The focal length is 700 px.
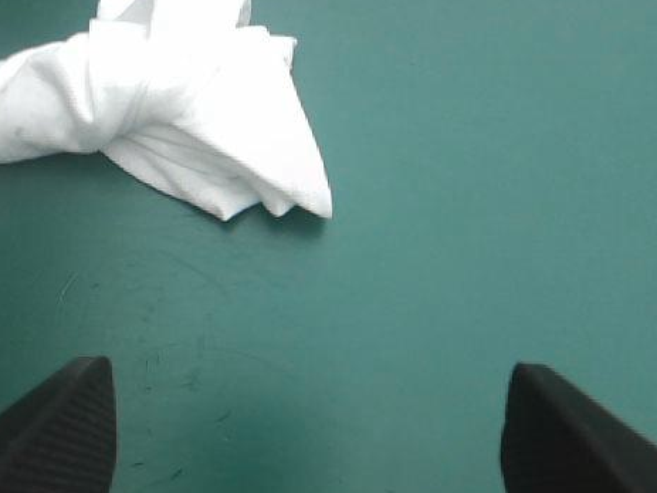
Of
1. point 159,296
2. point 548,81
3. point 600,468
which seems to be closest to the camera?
point 600,468

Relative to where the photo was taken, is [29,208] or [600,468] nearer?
[600,468]

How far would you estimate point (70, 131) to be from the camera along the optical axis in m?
0.335

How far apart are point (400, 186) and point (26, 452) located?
31.2 centimetres

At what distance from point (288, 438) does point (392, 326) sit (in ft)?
0.252

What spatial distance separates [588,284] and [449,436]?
112 millimetres

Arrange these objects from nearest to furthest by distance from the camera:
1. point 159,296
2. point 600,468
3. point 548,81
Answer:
point 600,468 < point 159,296 < point 548,81

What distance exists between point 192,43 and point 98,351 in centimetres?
15.9

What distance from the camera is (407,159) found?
0.388 metres

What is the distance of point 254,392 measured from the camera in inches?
13.71

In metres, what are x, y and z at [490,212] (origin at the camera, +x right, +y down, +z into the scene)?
(0.088, -0.019, 0.387)

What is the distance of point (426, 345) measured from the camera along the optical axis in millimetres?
365

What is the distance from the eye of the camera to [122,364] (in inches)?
13.50

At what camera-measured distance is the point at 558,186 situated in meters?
0.395

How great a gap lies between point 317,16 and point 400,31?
0.163 feet

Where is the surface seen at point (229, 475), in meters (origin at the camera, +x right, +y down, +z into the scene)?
(-0.048, 0.109, 0.338)

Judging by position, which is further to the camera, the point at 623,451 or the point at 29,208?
the point at 29,208

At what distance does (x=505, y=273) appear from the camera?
0.379 m

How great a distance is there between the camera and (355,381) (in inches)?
14.01

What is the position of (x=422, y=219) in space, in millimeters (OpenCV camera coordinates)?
(51, -15, 381)

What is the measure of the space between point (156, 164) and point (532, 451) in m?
0.288

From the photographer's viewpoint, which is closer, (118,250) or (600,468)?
(600,468)

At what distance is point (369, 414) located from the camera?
0.353 meters
